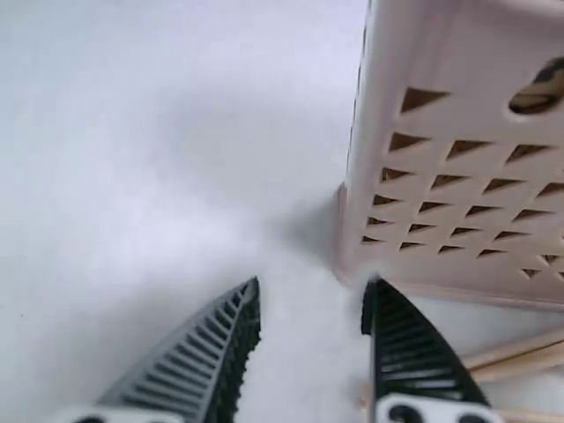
Q1. Under 7 cm from the camera, the surface at [378, 305]? Write 1 for yes and 0 for no.
A1. 0

Q2. Find the real distance, not the image one, between the surface at [493, 293] and the surface at [173, 237]. A rough figure will do.
A2. 17 cm

Q3. Depth to the surface at [173, 237], please. A rough figure will do.
A3. 22 cm

